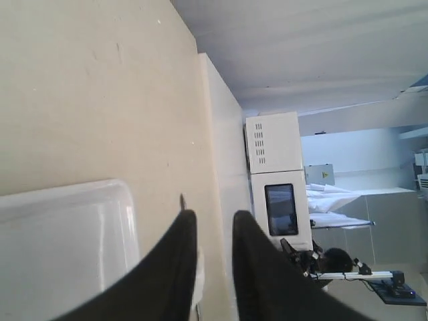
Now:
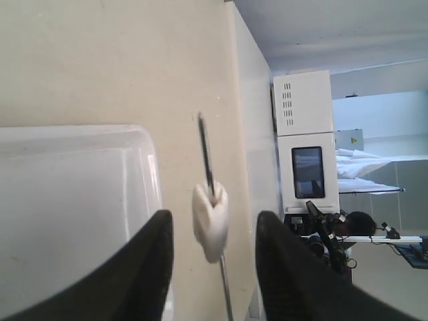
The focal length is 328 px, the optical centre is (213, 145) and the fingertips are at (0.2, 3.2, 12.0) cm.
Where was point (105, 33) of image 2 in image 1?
[90, 96]
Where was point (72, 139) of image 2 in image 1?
[59, 199]
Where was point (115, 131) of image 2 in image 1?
[97, 187]
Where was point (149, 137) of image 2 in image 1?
[128, 189]
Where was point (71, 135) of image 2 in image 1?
[59, 196]
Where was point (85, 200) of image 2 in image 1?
[68, 255]
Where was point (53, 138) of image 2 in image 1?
[44, 200]
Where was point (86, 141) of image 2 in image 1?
[71, 199]
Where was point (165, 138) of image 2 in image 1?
[142, 188]
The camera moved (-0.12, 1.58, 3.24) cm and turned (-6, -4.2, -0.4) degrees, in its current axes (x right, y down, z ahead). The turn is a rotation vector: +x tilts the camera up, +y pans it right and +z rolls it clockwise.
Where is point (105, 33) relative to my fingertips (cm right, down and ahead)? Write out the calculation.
In image 1: (90, 96)
Lens distortion: small
Corrected for the turn = (90, 96) rotated by (6, 4.2, 0.4) degrees = (115, 61)
Shift in y = 61 − 33 = 28 px
Pixels from centre = 61 − 145 = -84 px
Depth = (focal length × move down − pixels from centre × move ahead) / shift = (328 × 1.58 − (-84) × 3.24) / 28 = (518.24 − (-272.16)) / 28 = 790.4 / 28 = 28.2 cm
Right of the camera ≈ -9.1 cm
Down from the camera ≈ -9.5 cm
From the fingertips = (right, down, depth) − fingertips = (-9.1, -9.5, 28.2) − (0.2, 3.2, 12.0) = (-9.3, -12.7, 16.2) cm
Between the fingers? no
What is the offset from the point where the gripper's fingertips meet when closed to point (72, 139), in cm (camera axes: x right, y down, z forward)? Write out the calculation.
In image 1: (59, 199)
Lens distortion: small
Corrected for the turn = (59, 199) rotated by (6, 4.2, 0.4) degrees = (89, 162)
Shift in y = 162 − 139 = 23 px
Pixels from centre = 162 − 145 = 17 px
Depth = (focal length × move down − pixels from centre × move ahead) / shift = (328 × 1.58 − 17 × 3.24) / 23 = (518.24 − 55.08) / 23 = 463.16 / 23 = 20.1 cm
Right of the camera = (x − centre x) × depth / focal length = (72 − 213) × 20.1 / 328 = -8.6 cm
Down from the camera = (y − centre y) × depth / focal length = (139 − 145) × 20.1 / 328 = -0.4 cm
From the fingertips = (right, down, depth) − fingertips = (-8.6, -0.4, 20.1) − (0.2, 3.2, 12.0) = (-8.8, -3.6, 8.1) cm
Between the fingers? no
